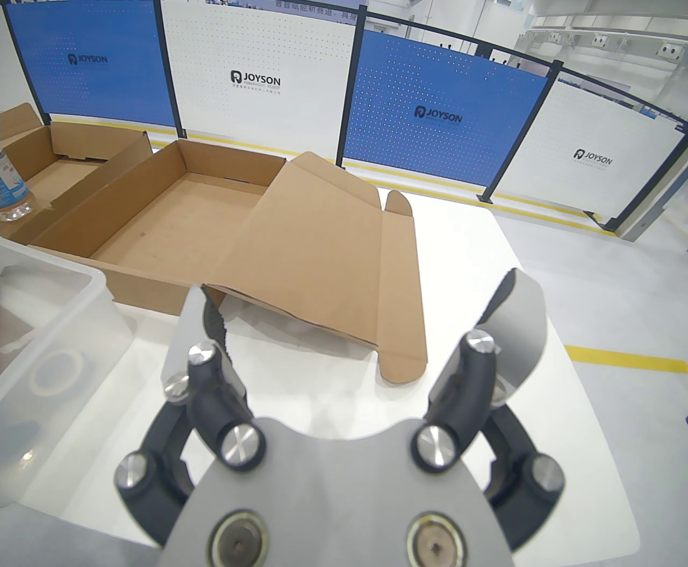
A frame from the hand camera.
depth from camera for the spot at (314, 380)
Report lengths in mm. The distance between the lens and the spot at (314, 380) is 274 mm.
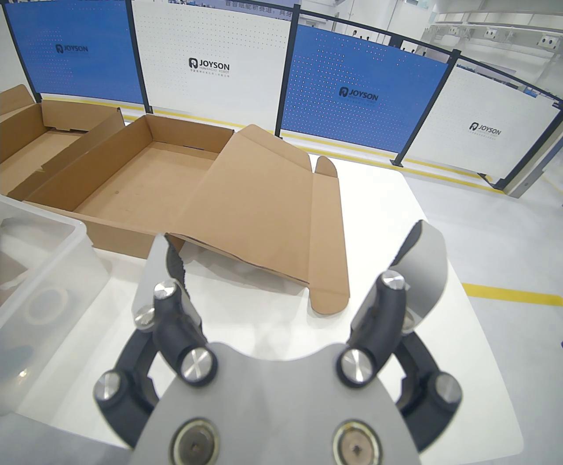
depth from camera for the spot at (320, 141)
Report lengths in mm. The distance between the lens and the spot at (320, 141) is 2488 mm.
